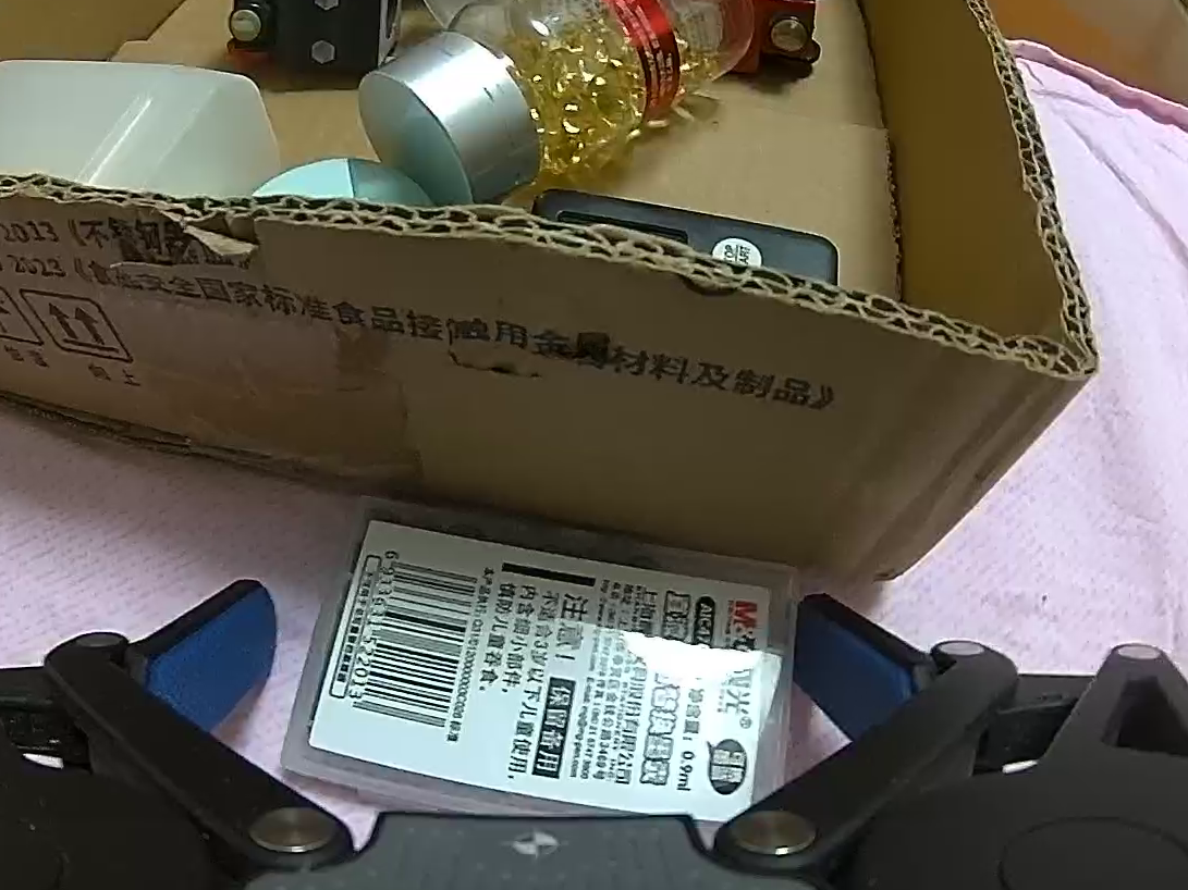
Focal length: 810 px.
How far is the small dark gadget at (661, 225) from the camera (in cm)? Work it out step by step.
Actual size ≈ 6.7 cm
Endpoints: (535, 199), (836, 261)
Size in the image = √((836 - 535)² + (261 - 199)²) = 307 px
Distance from the camera = focal length · actual size / size in the image = 810 · 6.7 / 307 = 17.7 cm
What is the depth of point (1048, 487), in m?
0.166
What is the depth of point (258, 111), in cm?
16.4
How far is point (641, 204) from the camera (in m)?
0.174
